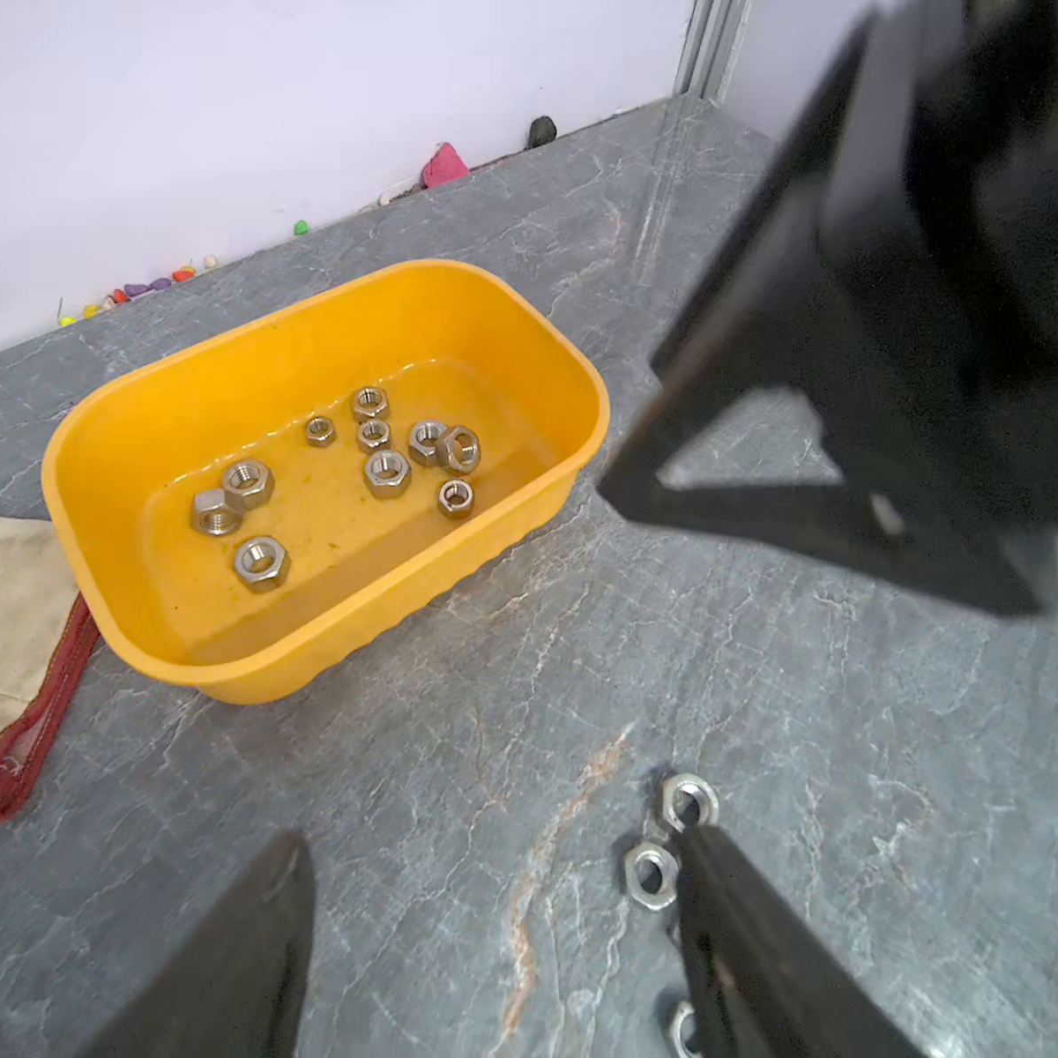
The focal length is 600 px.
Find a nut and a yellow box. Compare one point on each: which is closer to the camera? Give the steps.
Nut: at (261, 556), depth ≈ 30.6 cm
Yellow box: at (431, 332), depth ≈ 37.4 cm
Compare the depths: 30.6 < 37.4
Closer: nut
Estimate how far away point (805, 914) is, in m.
0.244
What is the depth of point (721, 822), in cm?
26.0
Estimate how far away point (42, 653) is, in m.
0.270
